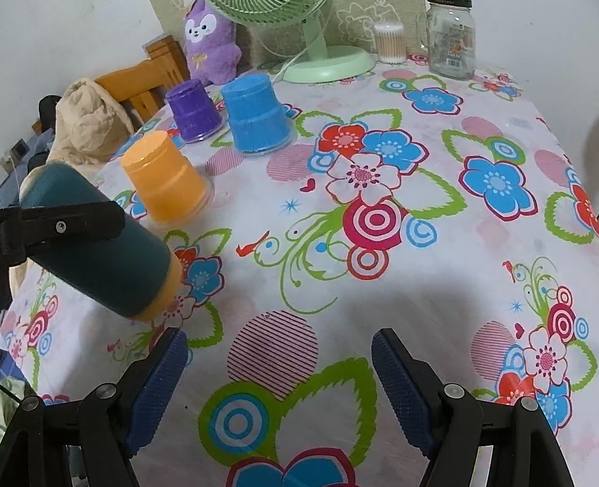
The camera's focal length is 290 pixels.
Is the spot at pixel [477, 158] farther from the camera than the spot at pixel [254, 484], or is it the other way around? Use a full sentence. Of the spot at pixel [477, 158] and the spot at pixel [254, 484], the one farther from the camera is the spot at pixel [477, 158].
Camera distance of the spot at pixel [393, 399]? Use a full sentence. The range from the camera to the spot at pixel [393, 399] is 9.0 cm.
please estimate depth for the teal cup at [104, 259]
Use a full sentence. Seen from the camera, the teal cup at [104, 259] lies at a depth of 12.1 cm.
